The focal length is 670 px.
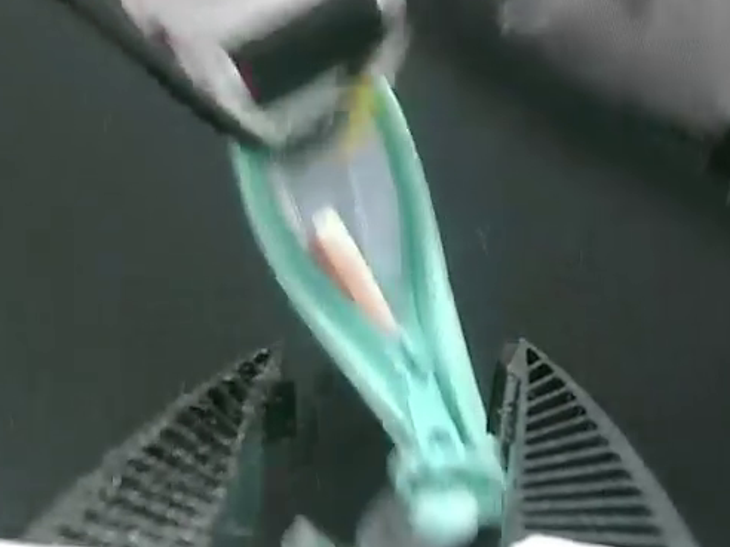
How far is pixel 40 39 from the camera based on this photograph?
46.5cm

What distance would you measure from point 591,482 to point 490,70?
45.2 centimetres

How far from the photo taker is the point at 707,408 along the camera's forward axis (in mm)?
358

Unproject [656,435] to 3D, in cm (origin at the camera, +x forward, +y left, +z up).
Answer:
(34.5, -14.6, -8.1)

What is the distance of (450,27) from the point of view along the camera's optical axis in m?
0.529

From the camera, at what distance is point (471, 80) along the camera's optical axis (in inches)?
19.39

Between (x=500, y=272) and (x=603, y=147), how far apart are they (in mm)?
141

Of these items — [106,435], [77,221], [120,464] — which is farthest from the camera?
[77,221]

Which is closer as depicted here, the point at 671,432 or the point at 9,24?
the point at 671,432

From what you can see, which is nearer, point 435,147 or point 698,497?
point 698,497

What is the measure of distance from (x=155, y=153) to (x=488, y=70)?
25.3cm

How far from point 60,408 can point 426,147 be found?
0.269 meters

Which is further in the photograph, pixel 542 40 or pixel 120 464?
pixel 542 40

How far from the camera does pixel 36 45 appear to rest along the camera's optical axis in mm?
462

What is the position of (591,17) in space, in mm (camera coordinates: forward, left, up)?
(537, -181, 206)

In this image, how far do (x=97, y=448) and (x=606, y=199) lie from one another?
33.1 centimetres

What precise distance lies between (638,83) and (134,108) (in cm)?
38.0

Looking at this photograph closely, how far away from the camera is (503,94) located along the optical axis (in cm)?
48.7

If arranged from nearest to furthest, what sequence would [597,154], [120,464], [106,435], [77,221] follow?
[120,464], [106,435], [77,221], [597,154]

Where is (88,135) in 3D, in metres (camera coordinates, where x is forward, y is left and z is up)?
(0.418, 0.174, 0.087)

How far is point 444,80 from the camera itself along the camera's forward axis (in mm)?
489

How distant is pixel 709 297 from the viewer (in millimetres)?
400

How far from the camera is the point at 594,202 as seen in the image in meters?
0.434
